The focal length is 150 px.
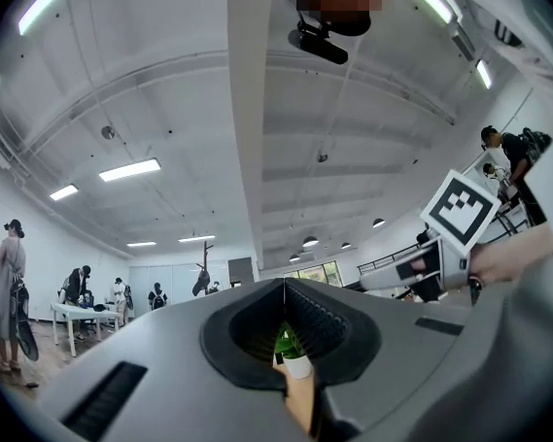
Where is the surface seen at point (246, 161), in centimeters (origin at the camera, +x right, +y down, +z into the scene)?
(-27.5, -52.9, 124.8)

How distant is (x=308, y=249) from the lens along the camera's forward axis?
7.73 meters

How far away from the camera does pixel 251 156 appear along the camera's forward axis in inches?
48.16

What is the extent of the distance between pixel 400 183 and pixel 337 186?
9.798 ft

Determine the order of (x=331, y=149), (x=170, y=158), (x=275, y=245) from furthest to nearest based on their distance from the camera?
(x=275, y=245) → (x=331, y=149) → (x=170, y=158)

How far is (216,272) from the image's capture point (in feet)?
17.68

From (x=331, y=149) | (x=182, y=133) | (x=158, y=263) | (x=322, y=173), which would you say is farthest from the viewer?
(x=158, y=263)

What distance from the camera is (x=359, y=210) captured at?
623.5 cm

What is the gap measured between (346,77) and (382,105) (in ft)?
4.32

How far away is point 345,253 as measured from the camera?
8.06 meters

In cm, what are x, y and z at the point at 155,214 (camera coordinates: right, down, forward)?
(-387.3, -15.3, 404.0)

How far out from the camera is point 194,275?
17.343ft

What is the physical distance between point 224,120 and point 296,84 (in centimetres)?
134.6

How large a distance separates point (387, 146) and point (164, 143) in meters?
5.32

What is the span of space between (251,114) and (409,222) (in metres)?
7.82

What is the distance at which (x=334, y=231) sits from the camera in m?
7.57

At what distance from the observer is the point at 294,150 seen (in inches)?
119.29

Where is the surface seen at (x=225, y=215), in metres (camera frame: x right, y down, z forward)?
(-1.730, -0.187, 4.926)

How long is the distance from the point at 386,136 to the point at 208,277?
15.156 feet

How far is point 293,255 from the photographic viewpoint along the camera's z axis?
7807 millimetres

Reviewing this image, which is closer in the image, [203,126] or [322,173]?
[203,126]

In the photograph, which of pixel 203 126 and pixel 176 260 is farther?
pixel 176 260
